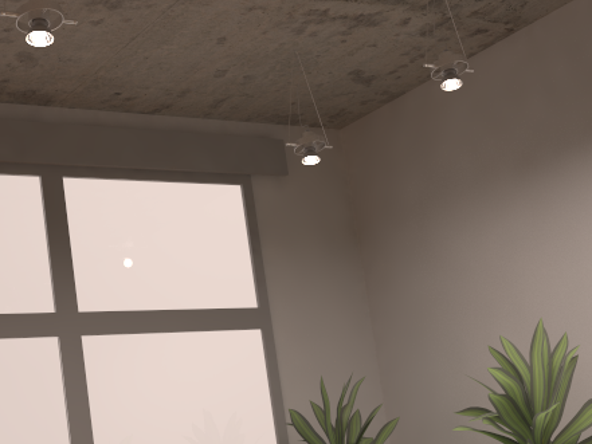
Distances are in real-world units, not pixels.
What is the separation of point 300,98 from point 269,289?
885 millimetres

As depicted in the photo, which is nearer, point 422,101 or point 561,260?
point 561,260

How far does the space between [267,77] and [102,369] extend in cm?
144

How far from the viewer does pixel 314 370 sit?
5529 millimetres

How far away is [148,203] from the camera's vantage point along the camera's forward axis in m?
5.24

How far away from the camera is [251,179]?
563 centimetres

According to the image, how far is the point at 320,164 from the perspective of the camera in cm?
590

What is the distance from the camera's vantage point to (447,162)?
5413 mm

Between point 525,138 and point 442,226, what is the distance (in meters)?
0.60

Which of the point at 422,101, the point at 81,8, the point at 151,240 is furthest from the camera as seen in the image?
the point at 422,101

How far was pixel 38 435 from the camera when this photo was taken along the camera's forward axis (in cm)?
463

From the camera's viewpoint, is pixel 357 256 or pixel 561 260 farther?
pixel 357 256

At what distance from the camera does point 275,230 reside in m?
5.62

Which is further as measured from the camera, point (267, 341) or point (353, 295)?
point (353, 295)

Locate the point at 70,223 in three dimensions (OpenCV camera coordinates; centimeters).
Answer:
(-96, 1, 499)

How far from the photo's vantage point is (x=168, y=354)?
509 cm

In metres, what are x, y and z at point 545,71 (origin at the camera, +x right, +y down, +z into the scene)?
(1.01, -0.61, 4.97)

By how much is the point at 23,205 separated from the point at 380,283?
181 cm

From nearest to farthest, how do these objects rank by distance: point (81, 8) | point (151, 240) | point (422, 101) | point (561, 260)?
point (81, 8), point (561, 260), point (151, 240), point (422, 101)

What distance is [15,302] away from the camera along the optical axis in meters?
4.74

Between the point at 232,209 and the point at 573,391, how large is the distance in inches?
68.5

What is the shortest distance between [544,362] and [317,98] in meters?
1.92

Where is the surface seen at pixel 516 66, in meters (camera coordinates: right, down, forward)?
(0.92, -0.64, 5.10)
